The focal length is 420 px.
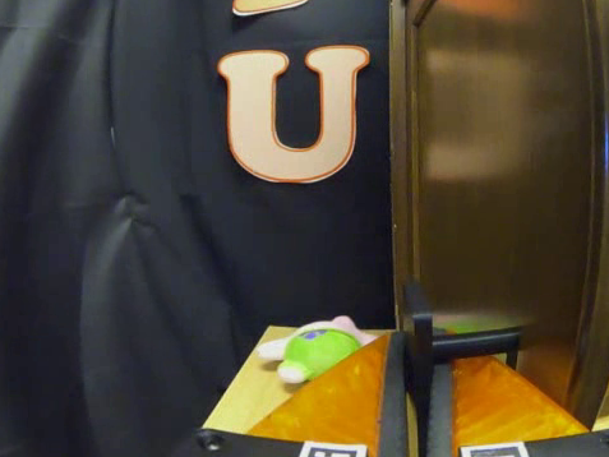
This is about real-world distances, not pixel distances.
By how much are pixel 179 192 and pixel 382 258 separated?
0.492 metres

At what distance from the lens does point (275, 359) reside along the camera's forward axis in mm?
700

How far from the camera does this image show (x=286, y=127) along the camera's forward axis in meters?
0.842

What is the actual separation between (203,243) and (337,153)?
1.337ft

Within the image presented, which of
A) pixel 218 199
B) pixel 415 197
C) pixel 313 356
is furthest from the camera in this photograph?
pixel 218 199

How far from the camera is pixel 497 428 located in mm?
80

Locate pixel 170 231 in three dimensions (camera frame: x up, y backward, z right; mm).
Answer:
(-19, -923, -315)

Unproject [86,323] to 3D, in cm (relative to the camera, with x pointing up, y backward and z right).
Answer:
(-23.9, -73.9, -45.9)

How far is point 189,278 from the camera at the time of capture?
96.3cm

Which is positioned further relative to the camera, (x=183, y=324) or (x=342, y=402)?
(x=183, y=324)

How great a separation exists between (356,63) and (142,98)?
0.495m

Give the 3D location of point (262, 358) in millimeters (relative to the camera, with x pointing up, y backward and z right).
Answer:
(-279, -742, -91)

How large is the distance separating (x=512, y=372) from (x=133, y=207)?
899 millimetres

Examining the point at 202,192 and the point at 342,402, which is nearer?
the point at 342,402

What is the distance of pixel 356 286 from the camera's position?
94.2 cm

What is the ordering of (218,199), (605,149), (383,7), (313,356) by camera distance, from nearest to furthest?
(605,149) < (313,356) < (383,7) < (218,199)

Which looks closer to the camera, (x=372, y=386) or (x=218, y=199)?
(x=372, y=386)

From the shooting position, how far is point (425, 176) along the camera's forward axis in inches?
11.89

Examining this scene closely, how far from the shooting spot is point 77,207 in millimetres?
742

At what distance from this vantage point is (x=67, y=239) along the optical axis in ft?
2.349

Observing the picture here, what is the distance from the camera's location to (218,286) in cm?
100.3

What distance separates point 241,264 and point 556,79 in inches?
36.35

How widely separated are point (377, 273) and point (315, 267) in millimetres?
141
